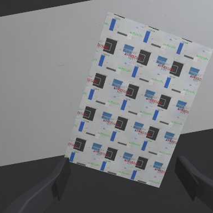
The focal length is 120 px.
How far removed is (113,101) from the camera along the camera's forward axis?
0.797ft

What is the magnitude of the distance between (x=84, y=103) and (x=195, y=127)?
22.9 cm

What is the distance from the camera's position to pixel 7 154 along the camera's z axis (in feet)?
0.839

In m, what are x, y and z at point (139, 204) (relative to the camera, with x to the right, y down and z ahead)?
(0.070, 0.212, 0.268)

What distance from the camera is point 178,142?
0.253 m

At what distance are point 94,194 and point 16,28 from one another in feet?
1.183

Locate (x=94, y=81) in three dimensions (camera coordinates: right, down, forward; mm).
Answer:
(-23, -47, 239)

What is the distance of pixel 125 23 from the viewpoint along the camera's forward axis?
22.7cm

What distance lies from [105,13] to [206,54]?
203 mm

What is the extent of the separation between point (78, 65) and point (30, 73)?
9.2 centimetres

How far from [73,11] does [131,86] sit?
17.2cm

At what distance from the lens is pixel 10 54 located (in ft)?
0.768

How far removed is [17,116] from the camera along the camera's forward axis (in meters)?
0.247

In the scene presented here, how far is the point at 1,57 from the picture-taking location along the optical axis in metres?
0.235

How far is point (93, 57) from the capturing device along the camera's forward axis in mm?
234

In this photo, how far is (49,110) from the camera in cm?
24.6

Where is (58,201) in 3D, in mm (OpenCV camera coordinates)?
(-101, 203, 268)
